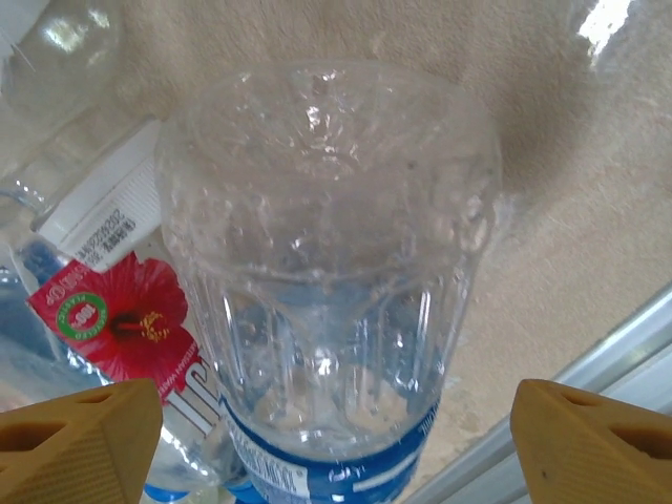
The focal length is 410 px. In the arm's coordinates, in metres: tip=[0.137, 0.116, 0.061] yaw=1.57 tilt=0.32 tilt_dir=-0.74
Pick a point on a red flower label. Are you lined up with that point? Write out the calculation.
Red flower label: at (116, 315)
Where the gripper would land: (372, 251)
Error right in the image ≈ -0.069 m
Error up in the image ≈ -0.004 m
Image right, in the arm's axes = (cos(yaw), sin(yaw)) = (cos(1.57), sin(1.57)) = (0.001, 1.000)
Image up, in the arm's axes = (-sin(yaw), cos(yaw)) = (-1.000, 0.001)
Move = error right × image right + error up × image up = -0.069 × (0.001, 1.000) + (-0.004) × (-1.000, 0.001) = (0.004, -0.069) m
New position = tip + move = (0.137, 0.116) + (0.004, -0.069) = (0.141, 0.047) m
Length of the move = √(0.004² + (-0.069)²) = 0.069 m
Lined up (within 0.02 m)? 0.069 ≥ 0.02, so no
